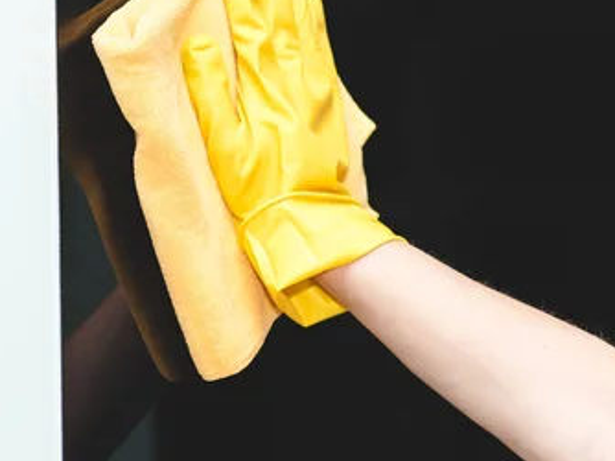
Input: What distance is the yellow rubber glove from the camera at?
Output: Somewhere near 80.4 cm.
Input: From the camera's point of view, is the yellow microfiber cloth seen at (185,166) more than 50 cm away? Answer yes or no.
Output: yes
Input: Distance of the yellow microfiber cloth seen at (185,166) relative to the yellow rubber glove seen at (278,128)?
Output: Best guess: 6.6 cm.
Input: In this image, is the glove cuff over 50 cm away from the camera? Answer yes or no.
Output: yes
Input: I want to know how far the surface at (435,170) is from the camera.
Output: Roughly 86.0 cm from the viewpoint.
